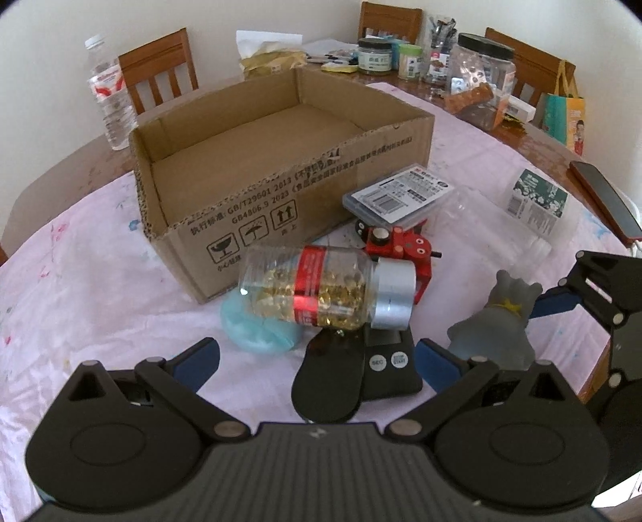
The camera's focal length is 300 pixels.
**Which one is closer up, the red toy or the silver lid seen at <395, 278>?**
the silver lid

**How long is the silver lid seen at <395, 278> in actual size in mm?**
37 mm

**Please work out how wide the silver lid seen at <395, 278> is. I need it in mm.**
19 mm

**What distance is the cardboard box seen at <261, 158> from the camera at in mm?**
307 mm

